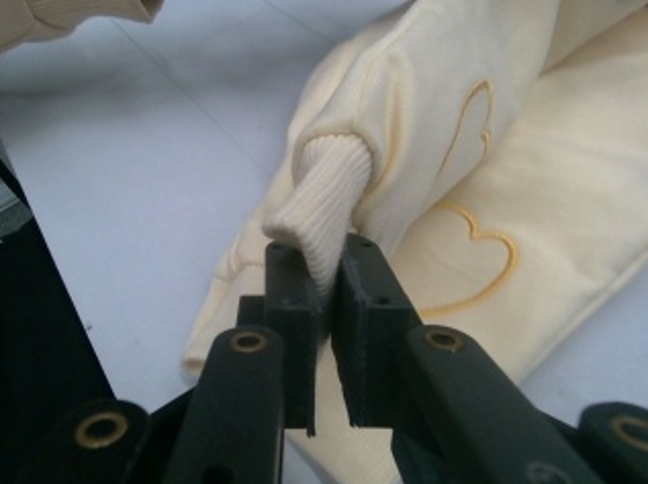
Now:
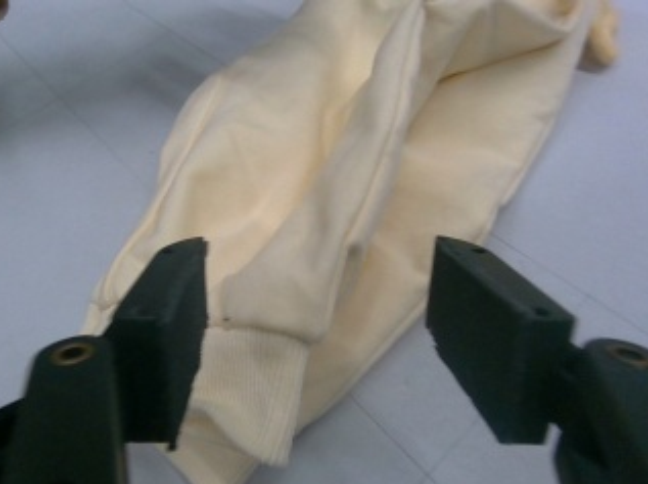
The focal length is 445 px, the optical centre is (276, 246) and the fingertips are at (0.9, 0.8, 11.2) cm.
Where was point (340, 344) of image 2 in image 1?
[495, 346]
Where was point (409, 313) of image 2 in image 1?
[572, 320]
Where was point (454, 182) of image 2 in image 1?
[617, 182]
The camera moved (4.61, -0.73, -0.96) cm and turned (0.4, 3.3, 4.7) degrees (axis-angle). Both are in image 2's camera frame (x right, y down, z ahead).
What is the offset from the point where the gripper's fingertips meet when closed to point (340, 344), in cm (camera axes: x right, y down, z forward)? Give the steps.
Match in image 1: (495, 346)
Lens distortion: small
Corrected for the turn = (495, 346) rotated by (-0.4, -3.3, -4.7) degrees = (472, 330)
Parallax in x = 472 - 340 = 132 px
Pixels from centre = 472 - 276 = 196 px
Depth = (focal length * move right - pixels from centre * move ahead) / parallax = (445 * 4.61 - 196 * (-0.96)) / 132 = (2051.45 - (-188.16)) / 132 = 2239.61 / 132 = 17.0 cm
Right of the camera = (x - centre x) * depth / focal length = (340 - 276) * 17.0 / 445 = 2.4 cm
Down from the camera = (y - centre y) * depth / focal length = (344 - 246) * 17.0 / 445 = 3.7 cm
From the fingertips = (right, down, depth) - fingertips = (2.4, 3.7, 17.0) - (0.9, 0.8, 11.2) = (1.5, 2.9, 5.8) cm
If I closed now, would that point be between the fingertips? no
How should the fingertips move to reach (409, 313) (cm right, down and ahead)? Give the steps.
Match in image 1: (572, 320)
Lens distortion: small
Corrected for the turn = (572, 320) rotated by (-0.4, -3.3, -4.7) degrees = (542, 298)
Parallax in x = 542 - 409 = 133 px
Pixels from centre = 542 - 276 = 266 px
Depth = (focal length * move right - pixels from centre * move ahead) / parallax = (445 * 4.61 - 266 * (-0.96)) / 133 = (2051.45 - (-255.36)) / 133 = 2306.81 / 133 = 17.3 cm
Right of the camera = (x - centre x) * depth / focal length = (409 - 276) * 17.3 / 445 = 5.2 cm
Down from the camera = (y - centre y) * depth / focal length = (313 - 246) * 17.3 / 445 = 2.6 cm
From the fingertips = (right, down, depth) - fingertips = (5.2, 2.6, 17.3) - (0.9, 0.8, 11.2) = (4.3, 1.8, 6.1) cm
If I closed now, would that point be between the fingertips? no
